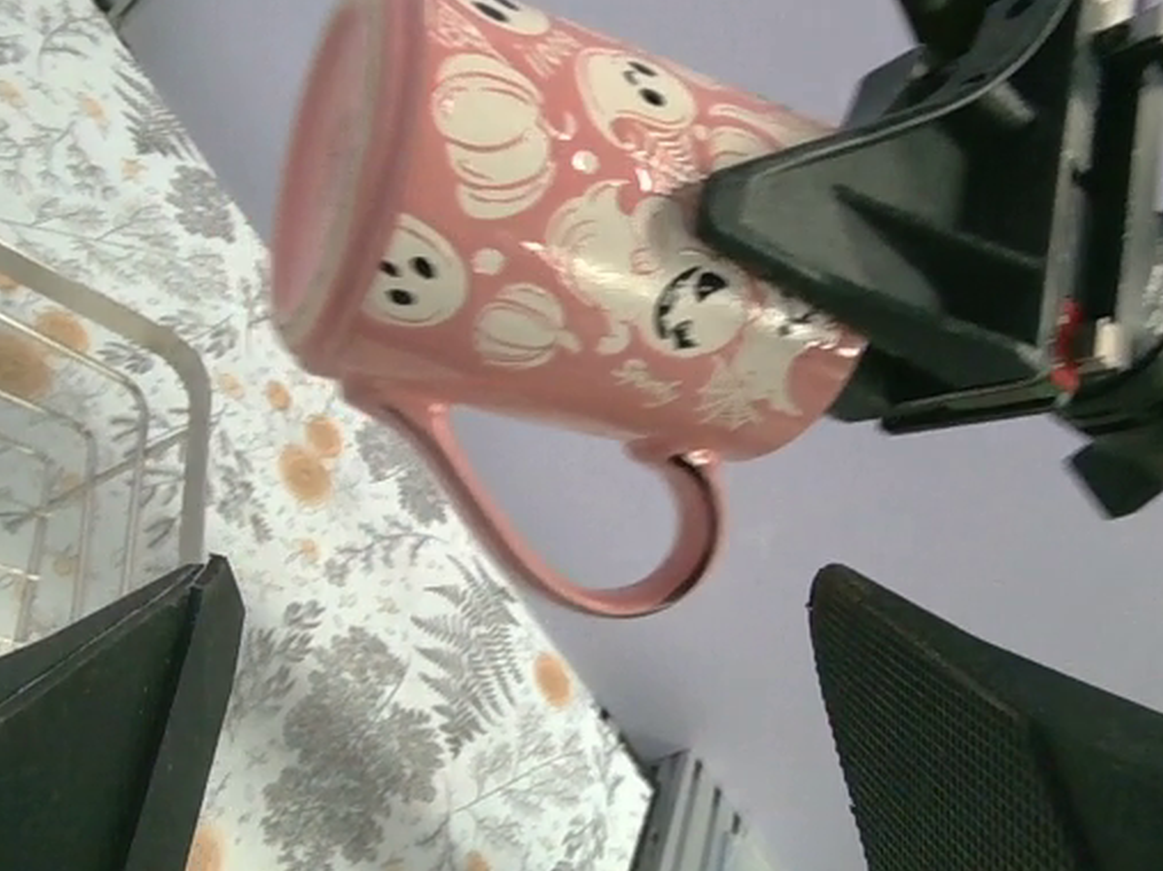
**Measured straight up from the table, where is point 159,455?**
0.0 centimeters.

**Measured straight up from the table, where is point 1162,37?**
43.3 centimeters.

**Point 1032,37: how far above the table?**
41.0 centimeters.

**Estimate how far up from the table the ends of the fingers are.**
30.3 centimeters.

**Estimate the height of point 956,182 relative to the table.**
38.2 centimeters.

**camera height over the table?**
38.0 centimeters.

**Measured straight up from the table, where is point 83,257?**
0.0 centimeters.

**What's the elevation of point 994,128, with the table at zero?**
39.4 centimeters.

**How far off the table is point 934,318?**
36.6 centimeters.

